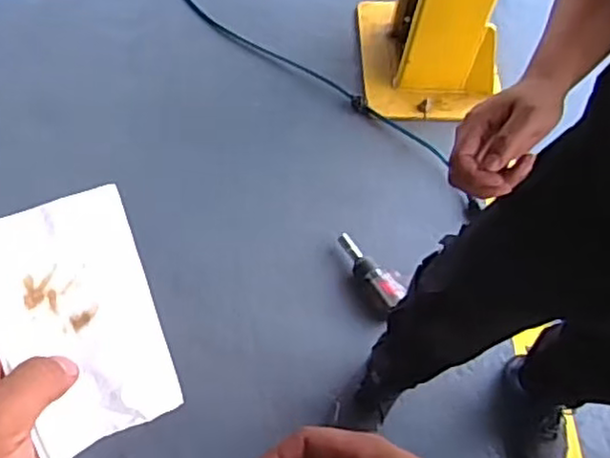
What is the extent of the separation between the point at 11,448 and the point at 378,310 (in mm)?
1346

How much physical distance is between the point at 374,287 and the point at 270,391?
1.149 ft

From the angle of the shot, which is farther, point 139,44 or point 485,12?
point 139,44

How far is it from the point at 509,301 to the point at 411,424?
2.103 ft

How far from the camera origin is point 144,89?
192.0cm

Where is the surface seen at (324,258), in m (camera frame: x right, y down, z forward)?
(0.046, 0.075, 1.695)

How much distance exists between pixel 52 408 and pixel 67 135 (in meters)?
1.603

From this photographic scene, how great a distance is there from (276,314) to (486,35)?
938 millimetres

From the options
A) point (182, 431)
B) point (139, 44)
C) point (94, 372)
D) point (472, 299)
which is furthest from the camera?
point (139, 44)

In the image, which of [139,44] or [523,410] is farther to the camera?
[139,44]

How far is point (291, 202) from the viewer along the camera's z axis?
5.856ft

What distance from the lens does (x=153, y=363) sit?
14.05 inches

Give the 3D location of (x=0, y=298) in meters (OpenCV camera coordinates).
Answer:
(-0.151, 0.035, 0.318)

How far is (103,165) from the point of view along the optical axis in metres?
1.783

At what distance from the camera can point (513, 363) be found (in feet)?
5.116

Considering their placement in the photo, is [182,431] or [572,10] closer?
[572,10]

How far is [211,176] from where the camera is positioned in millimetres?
1806

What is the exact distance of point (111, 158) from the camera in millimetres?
1791

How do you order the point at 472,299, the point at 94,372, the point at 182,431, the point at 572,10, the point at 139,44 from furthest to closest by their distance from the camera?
the point at 139,44 > the point at 182,431 > the point at 472,299 > the point at 572,10 > the point at 94,372

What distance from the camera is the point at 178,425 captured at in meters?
1.471

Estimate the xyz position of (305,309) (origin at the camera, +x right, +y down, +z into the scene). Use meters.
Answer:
(0.001, 0.195, 1.624)

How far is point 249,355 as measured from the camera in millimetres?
1583

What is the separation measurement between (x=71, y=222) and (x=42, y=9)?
192.9 cm
